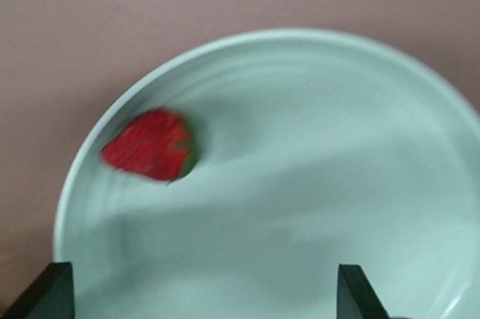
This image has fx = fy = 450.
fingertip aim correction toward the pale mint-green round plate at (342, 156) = 6 cm right, 3 cm up
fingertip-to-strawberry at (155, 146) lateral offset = 2 cm left
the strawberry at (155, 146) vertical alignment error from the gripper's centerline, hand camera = 4 cm up
